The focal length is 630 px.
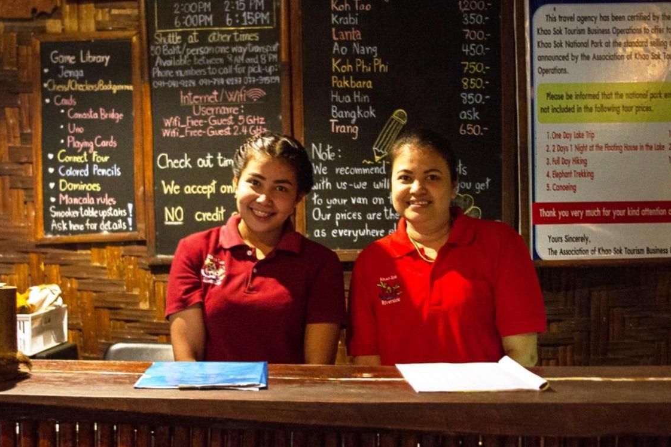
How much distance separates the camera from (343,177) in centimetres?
336

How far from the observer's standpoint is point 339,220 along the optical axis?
11.0 feet

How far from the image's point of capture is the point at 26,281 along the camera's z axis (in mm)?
3463

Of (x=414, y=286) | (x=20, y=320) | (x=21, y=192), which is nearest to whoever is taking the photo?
(x=414, y=286)

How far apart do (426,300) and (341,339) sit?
4.90 feet

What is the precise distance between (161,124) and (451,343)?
2055 mm

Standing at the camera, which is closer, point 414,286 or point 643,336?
point 414,286

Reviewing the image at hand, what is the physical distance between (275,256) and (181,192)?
53.5 inches

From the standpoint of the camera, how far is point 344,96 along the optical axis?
10.9 feet

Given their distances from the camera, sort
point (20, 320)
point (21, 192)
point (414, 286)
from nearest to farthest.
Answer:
1. point (414, 286)
2. point (20, 320)
3. point (21, 192)

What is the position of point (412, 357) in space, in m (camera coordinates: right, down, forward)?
(0.26, 0.44, 2.09)

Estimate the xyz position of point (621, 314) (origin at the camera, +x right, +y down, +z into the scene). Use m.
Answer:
(1.50, 0.48, 3.31)

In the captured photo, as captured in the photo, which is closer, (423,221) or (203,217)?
(423,221)

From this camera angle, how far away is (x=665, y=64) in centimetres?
328

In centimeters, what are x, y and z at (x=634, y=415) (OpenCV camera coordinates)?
(63, 40, 133)

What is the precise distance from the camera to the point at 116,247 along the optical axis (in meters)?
3.44

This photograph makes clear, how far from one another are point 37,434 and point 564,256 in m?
2.63

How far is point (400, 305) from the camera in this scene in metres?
2.12

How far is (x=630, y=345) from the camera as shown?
333 centimetres

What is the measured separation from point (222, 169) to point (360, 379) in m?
2.03

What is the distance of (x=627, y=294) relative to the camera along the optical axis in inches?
131

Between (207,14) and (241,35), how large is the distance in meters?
0.22

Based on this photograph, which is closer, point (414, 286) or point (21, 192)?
point (414, 286)
